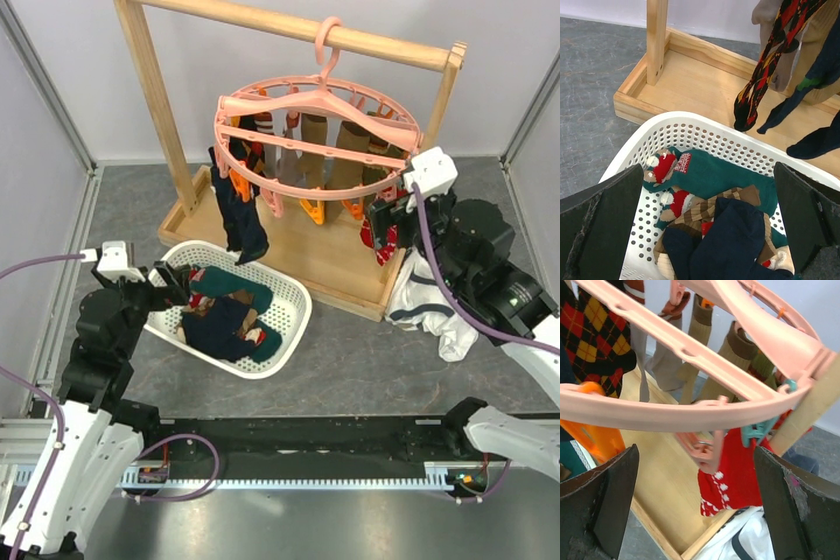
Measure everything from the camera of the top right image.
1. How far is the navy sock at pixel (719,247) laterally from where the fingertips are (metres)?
0.013 metres right
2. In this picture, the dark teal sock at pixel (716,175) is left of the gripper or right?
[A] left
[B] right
[B] right
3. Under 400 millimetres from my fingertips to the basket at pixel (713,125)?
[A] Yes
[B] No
[A] Yes
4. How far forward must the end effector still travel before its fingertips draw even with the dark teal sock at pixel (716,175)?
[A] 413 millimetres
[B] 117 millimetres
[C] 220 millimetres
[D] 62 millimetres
[B] 117 millimetres
